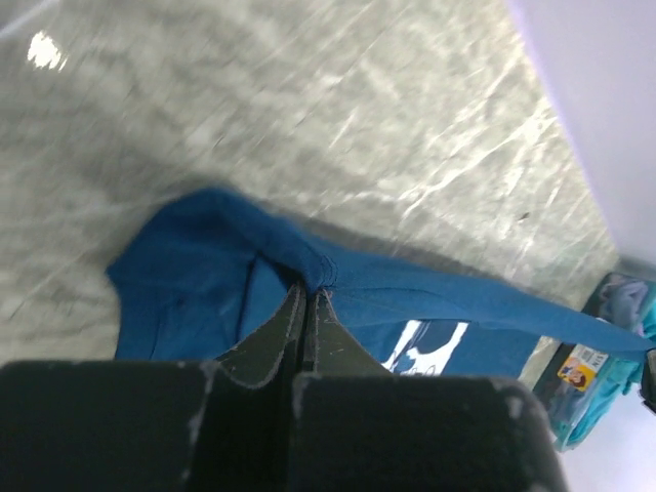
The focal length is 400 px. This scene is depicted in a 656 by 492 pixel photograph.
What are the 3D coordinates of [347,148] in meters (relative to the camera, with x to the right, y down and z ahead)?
(0.013, -0.061, 0.244)

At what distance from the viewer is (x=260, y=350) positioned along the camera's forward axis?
8.7 centimetres

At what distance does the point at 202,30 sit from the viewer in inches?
6.66

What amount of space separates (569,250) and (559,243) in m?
0.050

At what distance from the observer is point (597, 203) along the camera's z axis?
0.541 meters

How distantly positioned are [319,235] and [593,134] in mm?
311

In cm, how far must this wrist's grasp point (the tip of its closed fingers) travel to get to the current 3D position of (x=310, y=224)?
10.6

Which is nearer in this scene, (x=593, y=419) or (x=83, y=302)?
(x=83, y=302)

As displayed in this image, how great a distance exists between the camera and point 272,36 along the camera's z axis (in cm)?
18.8

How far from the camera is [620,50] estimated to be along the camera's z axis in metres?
0.267

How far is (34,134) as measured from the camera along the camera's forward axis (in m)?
0.149

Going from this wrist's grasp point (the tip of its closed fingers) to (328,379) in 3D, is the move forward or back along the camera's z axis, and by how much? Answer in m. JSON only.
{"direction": "back", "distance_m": 0.116}

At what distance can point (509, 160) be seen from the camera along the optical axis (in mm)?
362

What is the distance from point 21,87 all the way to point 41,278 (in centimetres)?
7.7

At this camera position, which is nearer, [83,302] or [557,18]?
[83,302]

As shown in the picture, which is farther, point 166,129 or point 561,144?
point 561,144

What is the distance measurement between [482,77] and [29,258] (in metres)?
0.299

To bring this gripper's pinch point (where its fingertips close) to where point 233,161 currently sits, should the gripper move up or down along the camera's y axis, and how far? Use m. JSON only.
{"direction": "up", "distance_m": 0.062}

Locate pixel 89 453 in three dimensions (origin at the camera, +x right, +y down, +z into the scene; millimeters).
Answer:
(-18, 15, 30)

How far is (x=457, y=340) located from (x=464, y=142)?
0.759 ft

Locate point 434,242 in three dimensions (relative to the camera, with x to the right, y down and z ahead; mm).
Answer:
(91, -5, 341)

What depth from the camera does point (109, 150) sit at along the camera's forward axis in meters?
0.166

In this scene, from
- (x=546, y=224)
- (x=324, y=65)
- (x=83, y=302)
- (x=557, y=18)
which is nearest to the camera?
(x=83, y=302)

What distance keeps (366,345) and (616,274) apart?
632 millimetres

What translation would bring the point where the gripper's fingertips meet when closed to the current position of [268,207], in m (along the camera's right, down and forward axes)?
(-0.027, -0.041, 0.076)

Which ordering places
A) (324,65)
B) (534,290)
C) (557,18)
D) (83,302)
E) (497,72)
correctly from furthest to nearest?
(534,290) > (497,72) > (557,18) > (324,65) > (83,302)

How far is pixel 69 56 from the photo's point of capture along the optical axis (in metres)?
0.146
